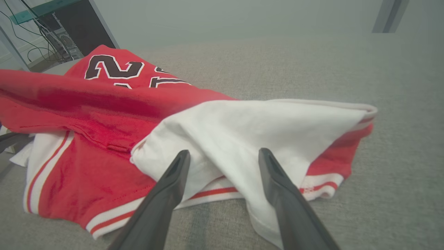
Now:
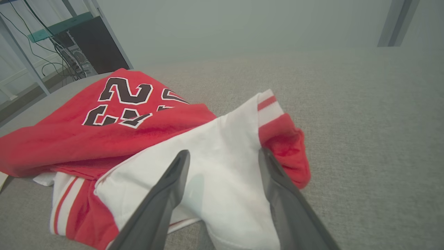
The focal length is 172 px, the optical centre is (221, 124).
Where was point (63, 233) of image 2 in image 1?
[36, 211]
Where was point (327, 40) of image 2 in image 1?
[321, 26]
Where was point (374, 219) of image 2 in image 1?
[352, 196]
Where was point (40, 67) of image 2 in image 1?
[25, 52]
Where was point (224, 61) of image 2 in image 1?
[213, 44]
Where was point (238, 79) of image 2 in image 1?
[225, 60]
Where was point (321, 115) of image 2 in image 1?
[306, 95]
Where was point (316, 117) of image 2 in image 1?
[302, 97]
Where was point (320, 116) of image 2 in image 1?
[305, 96]
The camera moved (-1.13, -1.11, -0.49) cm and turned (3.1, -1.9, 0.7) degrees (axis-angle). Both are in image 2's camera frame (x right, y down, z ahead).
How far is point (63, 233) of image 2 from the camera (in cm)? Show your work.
Same point in image 1: (36, 211)
Lens distortion: too large to triangulate
Depth ≈ 13.0 cm
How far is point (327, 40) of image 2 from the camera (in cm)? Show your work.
Same point in image 1: (321, 26)
Lens distortion: small
Corrected for the turn = (321, 26) rotated by (-3.1, 1.9, -0.7) degrees = (325, 35)
Shift in y = 35 - 40 = -5 px, too small to triangulate
Depth ≈ 50.1 cm
